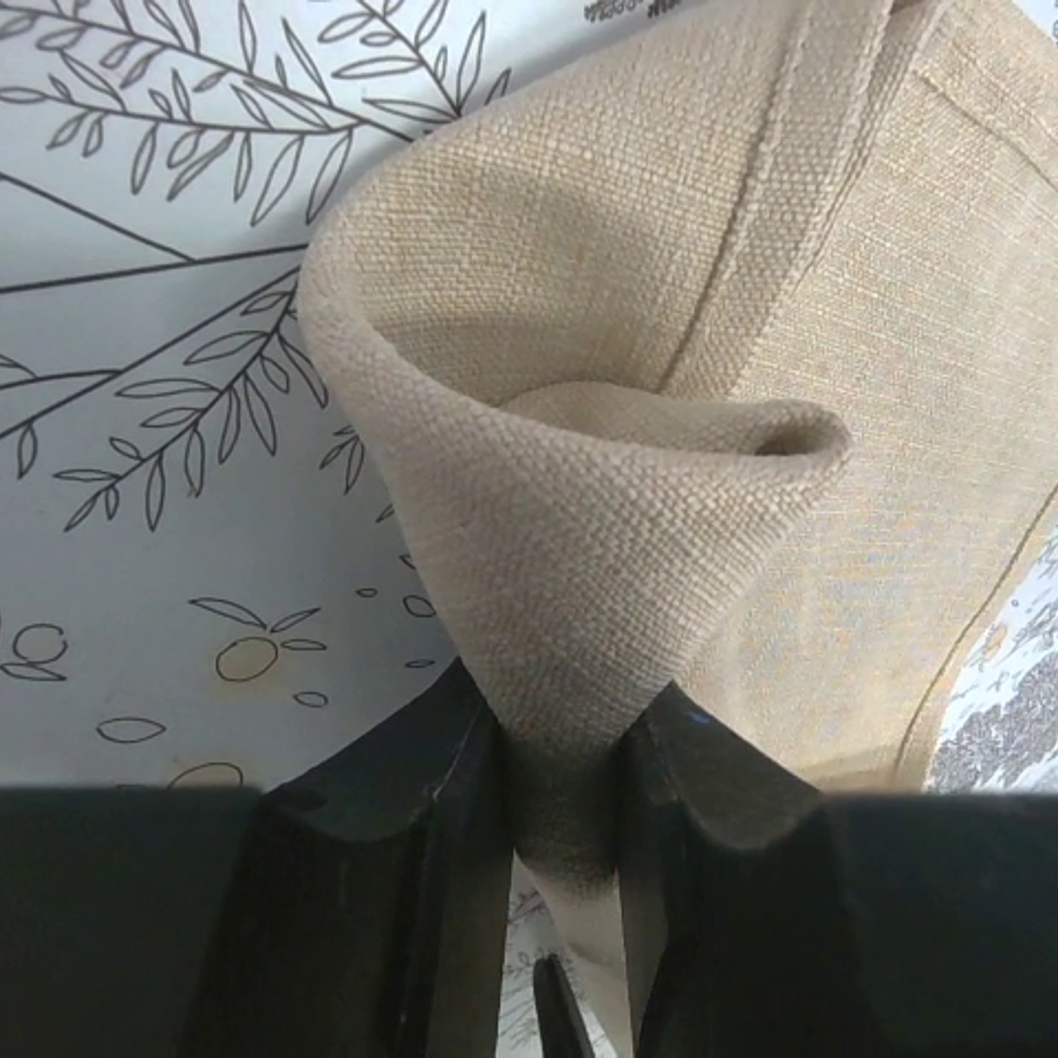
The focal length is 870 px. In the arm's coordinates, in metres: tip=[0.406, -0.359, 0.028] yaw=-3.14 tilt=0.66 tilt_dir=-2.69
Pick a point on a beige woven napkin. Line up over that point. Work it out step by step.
Beige woven napkin: at (602, 314)
Going straight down, the gripper lands at: (540, 621)
Error right in the picture ≈ 0.008 m
Error up in the picture ≈ 0.057 m
Picture right, in the arm's axes = (cos(yaw), sin(yaw)) = (cos(-3.14), sin(-3.14)) = (-1.000, -0.002)
Picture up, in the arm's axes = (-sin(yaw), cos(yaw)) = (0.002, -1.000)
Move = error right * picture right + error up * picture up = 0.008 * (-1.000, -0.002) + 0.057 * (0.002, -1.000) = (-0.008, -0.057) m
Goal = tip + move = (0.406, -0.359) + (-0.008, -0.057) = (0.398, -0.416) m
Length of the move = sqrt((-0.008)^2 + (-0.057)^2) = 0.058 m
Lined up to begin with (within 0.02 m)? 0.058 >= 0.02, so no
